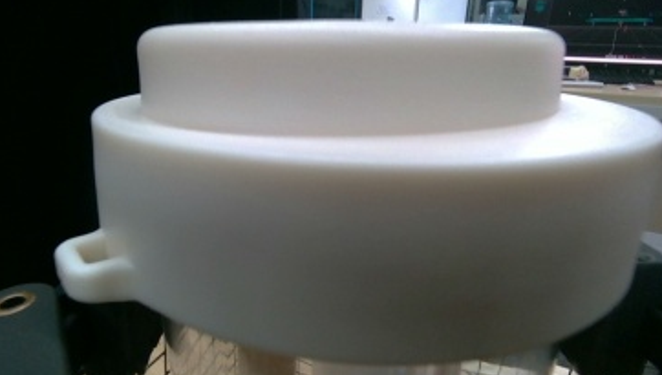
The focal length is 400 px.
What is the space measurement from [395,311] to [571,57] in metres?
1.787

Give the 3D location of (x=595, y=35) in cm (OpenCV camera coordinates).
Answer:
(98.4, -56.8, 151.3)

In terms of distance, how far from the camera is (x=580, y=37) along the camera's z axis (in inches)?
60.17

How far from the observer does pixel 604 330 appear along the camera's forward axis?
76mm

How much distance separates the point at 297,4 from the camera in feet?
3.957

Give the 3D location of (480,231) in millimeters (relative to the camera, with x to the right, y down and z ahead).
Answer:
(18, 5, 48)

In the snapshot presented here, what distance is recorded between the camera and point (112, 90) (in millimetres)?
1132

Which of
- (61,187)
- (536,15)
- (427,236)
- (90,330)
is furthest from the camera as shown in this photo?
(536,15)

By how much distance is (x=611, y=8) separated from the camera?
4.844 ft

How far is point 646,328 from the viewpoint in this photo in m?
0.077

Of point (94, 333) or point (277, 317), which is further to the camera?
point (94, 333)

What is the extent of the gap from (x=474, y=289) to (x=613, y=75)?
1.766 m

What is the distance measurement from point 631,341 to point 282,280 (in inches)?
2.77

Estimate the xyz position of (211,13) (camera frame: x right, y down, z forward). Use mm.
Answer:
(-370, -537, 1194)

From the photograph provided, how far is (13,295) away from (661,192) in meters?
1.593

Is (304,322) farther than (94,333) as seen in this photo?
No

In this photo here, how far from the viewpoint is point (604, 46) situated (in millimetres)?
1512

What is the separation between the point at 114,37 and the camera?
1099mm

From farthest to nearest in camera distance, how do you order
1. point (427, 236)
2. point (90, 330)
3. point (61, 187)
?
point (61, 187) → point (90, 330) → point (427, 236)

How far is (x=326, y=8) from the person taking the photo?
1.490m

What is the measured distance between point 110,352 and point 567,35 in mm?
1850

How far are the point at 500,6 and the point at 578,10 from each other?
2.575m

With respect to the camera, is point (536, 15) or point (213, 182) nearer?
point (213, 182)
